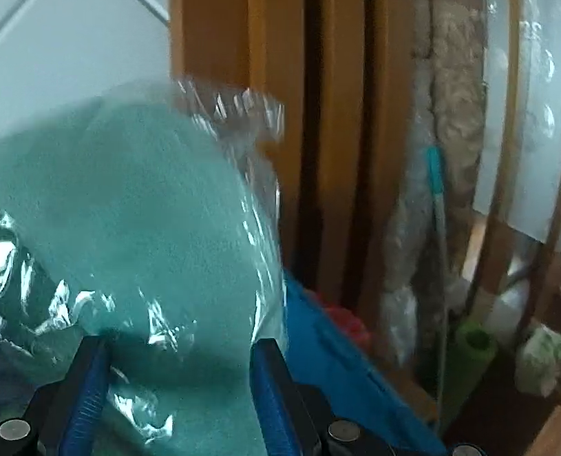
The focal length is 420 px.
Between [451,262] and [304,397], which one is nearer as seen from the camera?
[304,397]

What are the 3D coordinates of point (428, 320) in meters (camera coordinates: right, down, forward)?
(0.437, 0.258, 1.163)

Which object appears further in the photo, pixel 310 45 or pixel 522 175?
pixel 522 175

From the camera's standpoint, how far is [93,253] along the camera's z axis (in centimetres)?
9.8

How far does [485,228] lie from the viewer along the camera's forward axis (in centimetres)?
121.6

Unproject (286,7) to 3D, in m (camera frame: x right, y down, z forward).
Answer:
(0.025, -0.355, 0.628)

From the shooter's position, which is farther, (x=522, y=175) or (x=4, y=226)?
(x=522, y=175)

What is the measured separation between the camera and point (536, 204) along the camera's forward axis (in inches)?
43.42

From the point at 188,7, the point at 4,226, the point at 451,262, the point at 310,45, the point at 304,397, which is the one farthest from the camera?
the point at 451,262

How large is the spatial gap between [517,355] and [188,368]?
1.291m

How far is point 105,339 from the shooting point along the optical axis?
98mm

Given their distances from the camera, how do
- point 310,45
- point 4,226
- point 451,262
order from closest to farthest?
point 4,226 → point 310,45 → point 451,262

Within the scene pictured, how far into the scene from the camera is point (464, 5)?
86.1 centimetres

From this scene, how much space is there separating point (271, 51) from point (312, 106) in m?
0.139

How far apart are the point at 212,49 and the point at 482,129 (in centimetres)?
73.9

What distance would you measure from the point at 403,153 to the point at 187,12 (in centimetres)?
55.1

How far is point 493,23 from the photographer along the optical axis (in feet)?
3.216

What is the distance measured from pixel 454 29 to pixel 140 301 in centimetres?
104.6

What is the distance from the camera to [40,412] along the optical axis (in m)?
0.071

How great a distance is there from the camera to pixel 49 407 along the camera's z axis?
0.073 metres

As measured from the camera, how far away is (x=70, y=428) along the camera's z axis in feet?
0.228

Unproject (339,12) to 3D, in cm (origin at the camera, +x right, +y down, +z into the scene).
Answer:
(12.2, -37.5, 68.4)

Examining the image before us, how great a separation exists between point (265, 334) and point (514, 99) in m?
1.237
